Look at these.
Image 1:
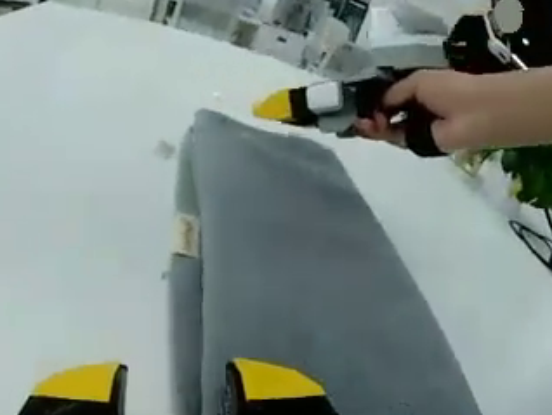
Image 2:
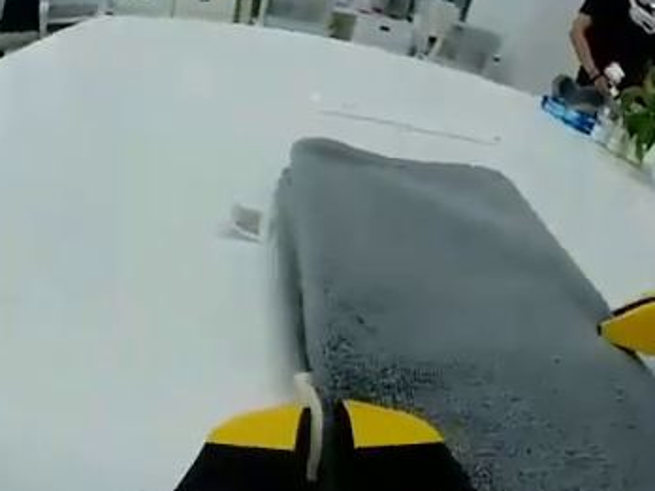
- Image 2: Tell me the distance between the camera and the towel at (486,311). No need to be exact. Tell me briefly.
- Maybe 16 cm.
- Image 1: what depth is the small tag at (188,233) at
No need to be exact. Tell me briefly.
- Maybe 24 cm.
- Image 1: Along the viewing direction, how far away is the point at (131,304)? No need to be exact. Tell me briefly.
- About 17 cm.
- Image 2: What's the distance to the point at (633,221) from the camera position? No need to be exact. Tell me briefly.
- 38 cm.
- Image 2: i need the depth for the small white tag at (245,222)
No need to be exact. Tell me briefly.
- Looks like 21 cm.
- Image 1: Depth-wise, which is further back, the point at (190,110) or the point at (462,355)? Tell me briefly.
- I'd go with the point at (190,110).
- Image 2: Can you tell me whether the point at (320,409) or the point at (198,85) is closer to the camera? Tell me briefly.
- The point at (320,409) is nearer the lens.
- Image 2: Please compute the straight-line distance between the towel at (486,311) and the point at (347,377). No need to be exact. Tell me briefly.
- Roughly 7 cm.
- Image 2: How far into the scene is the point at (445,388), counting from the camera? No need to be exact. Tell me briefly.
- Depth: 13 cm.
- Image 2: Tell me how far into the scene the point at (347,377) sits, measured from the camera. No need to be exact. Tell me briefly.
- Around 12 cm.
